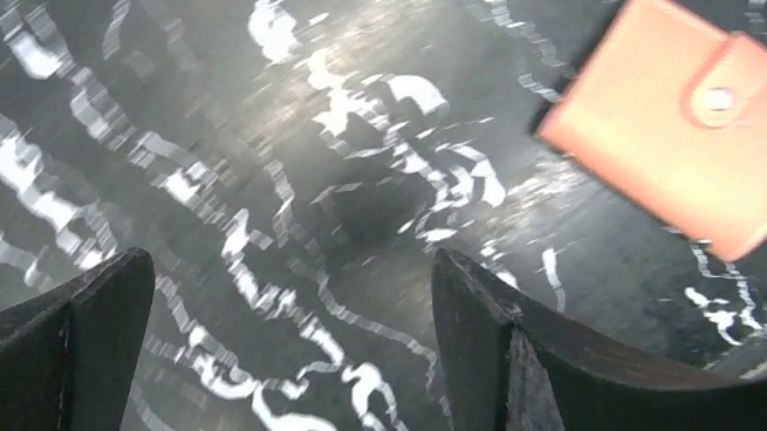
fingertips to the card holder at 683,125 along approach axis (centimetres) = 10.2
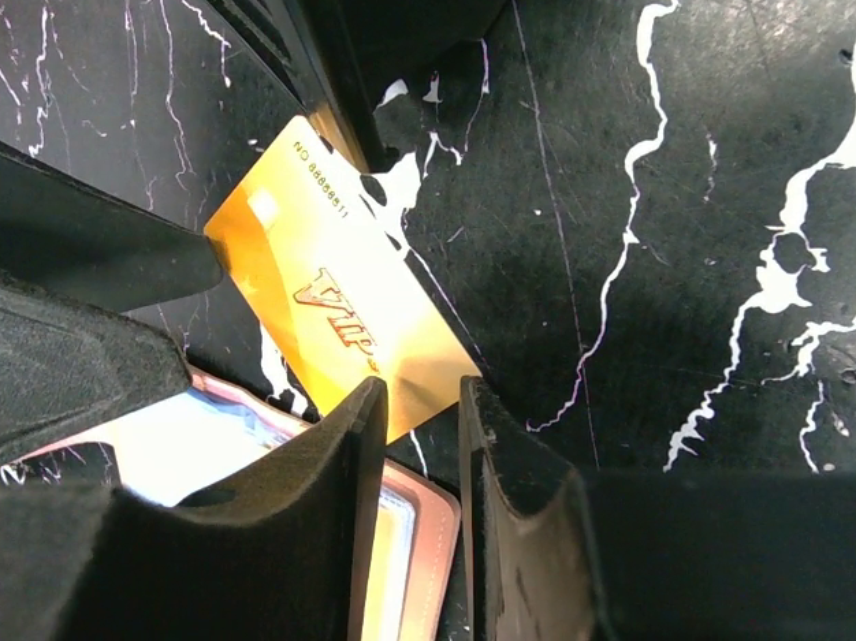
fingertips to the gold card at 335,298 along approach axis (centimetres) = 2.9
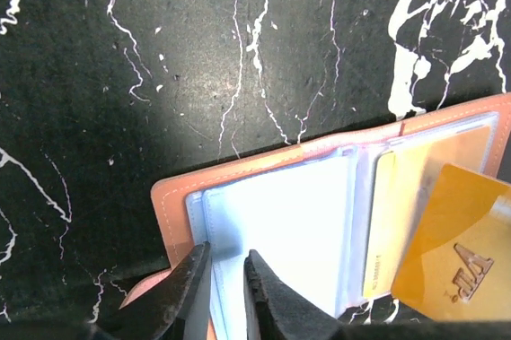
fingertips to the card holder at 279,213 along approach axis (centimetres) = 1.9
